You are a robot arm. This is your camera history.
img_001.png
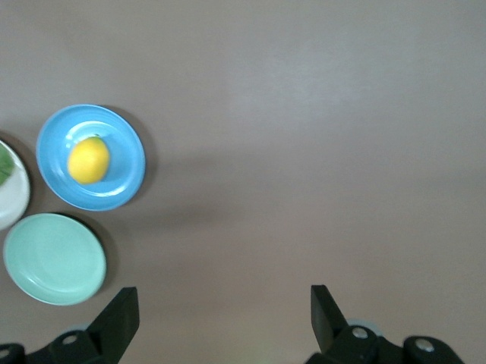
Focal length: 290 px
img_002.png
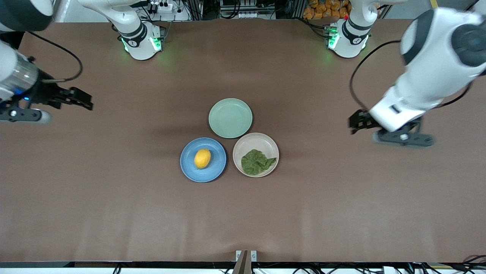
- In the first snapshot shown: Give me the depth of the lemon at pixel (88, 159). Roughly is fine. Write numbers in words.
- Five hundred three millimetres.
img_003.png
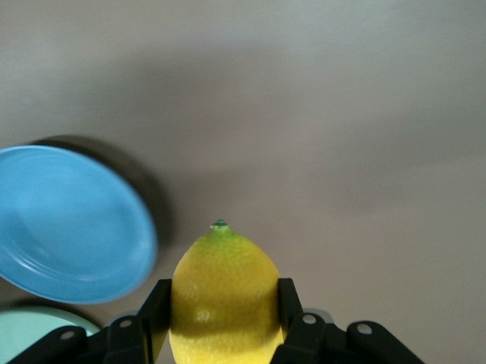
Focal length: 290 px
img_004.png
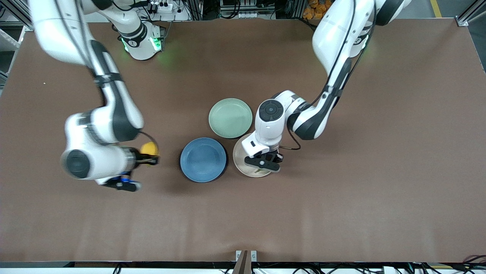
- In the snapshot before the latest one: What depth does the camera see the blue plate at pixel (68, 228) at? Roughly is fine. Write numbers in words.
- Three hundred twenty-seven millimetres.
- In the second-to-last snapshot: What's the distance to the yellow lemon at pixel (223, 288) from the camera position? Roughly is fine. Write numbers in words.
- One hundred thirty-four millimetres.
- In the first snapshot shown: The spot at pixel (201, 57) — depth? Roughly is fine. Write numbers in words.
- Five hundred twenty millimetres.
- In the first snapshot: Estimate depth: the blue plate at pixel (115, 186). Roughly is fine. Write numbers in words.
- Five hundred fifty-nine millimetres.
